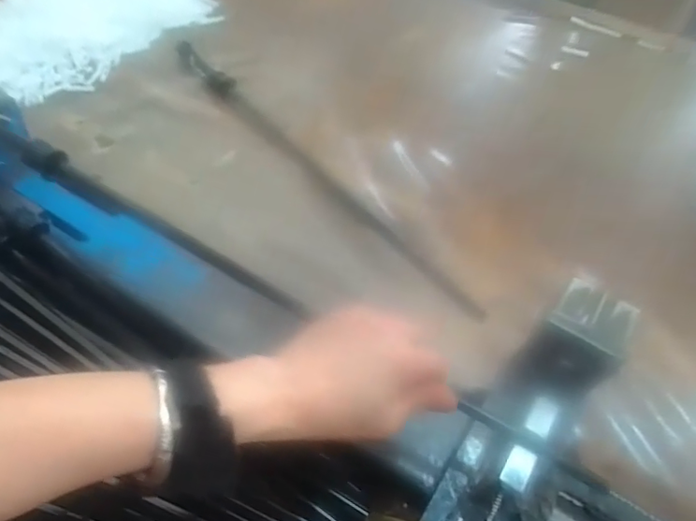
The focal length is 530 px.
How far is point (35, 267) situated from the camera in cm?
43.2

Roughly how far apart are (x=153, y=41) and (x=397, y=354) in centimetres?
71.0

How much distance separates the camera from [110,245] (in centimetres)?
45.7

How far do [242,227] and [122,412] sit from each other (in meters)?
0.390

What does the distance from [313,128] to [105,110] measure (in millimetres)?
285

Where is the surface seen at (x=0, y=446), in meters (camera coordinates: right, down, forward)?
(-0.151, 0.081, 0.205)

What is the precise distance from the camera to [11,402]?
22.0 centimetres

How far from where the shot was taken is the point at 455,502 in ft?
1.159

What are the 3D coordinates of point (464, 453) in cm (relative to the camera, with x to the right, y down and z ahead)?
(8.0, 13.7, 38.2)

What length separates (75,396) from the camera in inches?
9.32

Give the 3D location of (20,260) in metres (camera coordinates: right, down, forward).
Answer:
(-0.286, -0.001, 0.428)

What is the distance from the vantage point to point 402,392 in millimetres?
316

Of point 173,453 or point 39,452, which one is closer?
point 39,452

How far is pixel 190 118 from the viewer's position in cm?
71.5

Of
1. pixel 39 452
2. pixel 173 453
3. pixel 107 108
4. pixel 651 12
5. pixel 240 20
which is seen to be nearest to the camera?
pixel 39 452

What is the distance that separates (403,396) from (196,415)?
0.410ft

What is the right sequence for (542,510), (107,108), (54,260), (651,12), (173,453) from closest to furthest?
1. (173,453)
2. (542,510)
3. (54,260)
4. (107,108)
5. (651,12)

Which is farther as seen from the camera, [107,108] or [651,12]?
[651,12]

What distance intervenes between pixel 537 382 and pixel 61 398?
0.314 metres

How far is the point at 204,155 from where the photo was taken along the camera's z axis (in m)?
0.685

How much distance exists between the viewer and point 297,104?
784mm

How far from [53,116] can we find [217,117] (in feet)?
0.699

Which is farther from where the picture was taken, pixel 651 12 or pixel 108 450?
pixel 651 12
